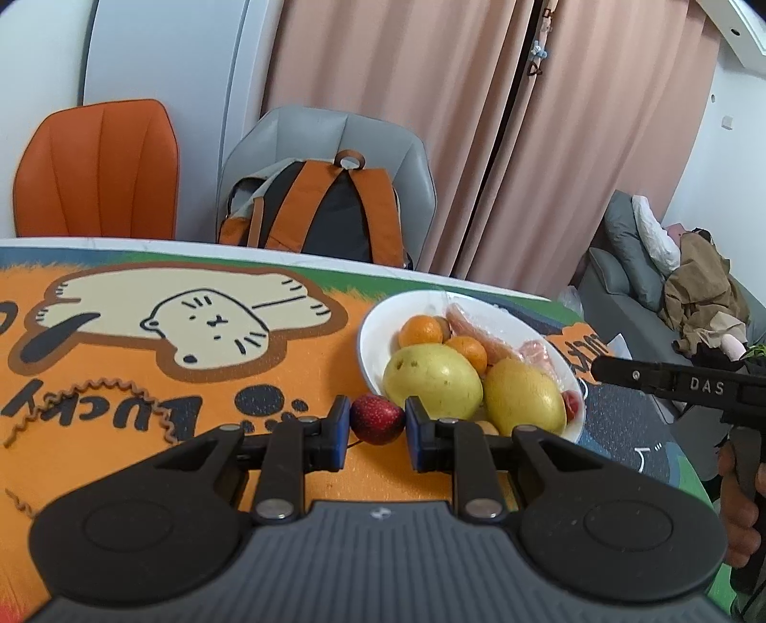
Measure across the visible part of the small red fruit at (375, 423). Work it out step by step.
Real size ≈ 2.0 cm
Opposite edges: (369, 444), (383, 397)
Apparent size = √((383 - 369)² + (444 - 397)²) = 49 px
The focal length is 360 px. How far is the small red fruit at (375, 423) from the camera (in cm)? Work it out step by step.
Depth = focal length × real size / apparent size = 360 × 2.0 / 49 = 14.7 cm
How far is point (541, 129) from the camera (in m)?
1.332
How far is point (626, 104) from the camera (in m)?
1.275
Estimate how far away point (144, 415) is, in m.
0.207
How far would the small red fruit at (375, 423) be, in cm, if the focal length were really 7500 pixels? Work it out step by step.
Depth = focal length × real size / apparent size = 7500 × 2.0 / 49 = 306.1 cm
